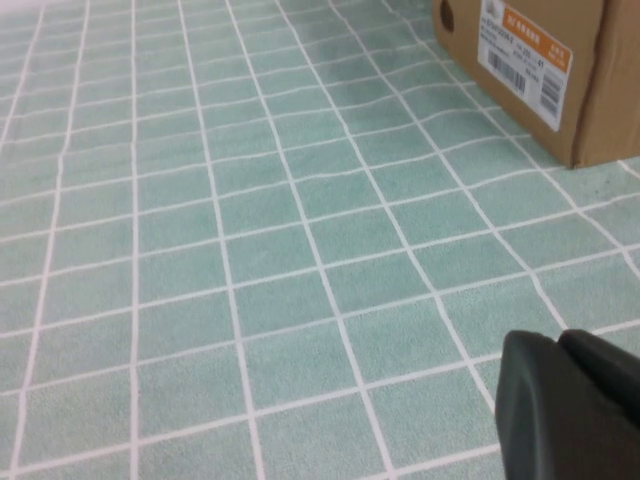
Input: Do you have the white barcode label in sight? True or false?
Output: true
